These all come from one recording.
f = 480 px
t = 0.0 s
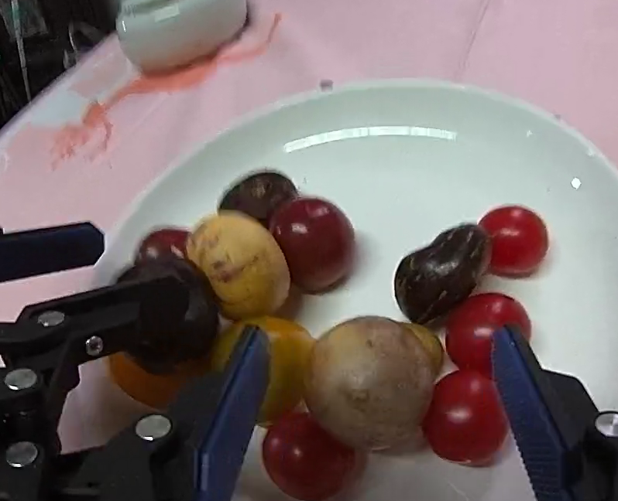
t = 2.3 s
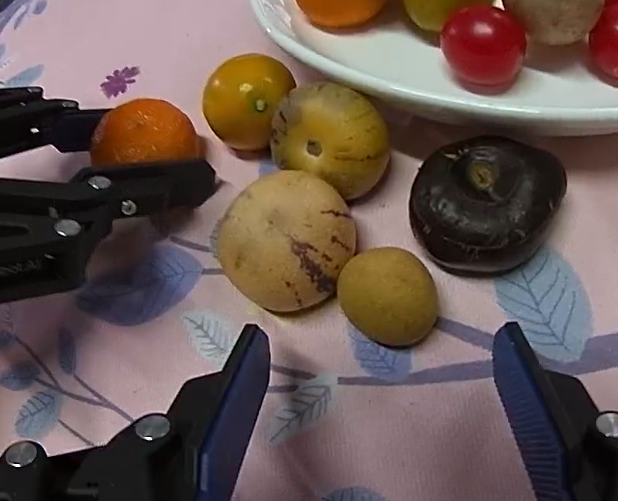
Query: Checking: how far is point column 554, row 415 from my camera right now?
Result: Approximately 7.6 cm.
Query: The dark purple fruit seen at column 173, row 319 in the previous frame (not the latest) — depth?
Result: Approximately 15.9 cm.
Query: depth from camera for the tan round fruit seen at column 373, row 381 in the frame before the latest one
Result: Approximately 13.3 cm.
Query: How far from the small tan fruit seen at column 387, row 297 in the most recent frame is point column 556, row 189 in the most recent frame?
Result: Approximately 5.9 cm.
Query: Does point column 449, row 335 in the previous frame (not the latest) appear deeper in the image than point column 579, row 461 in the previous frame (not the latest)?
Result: Yes.
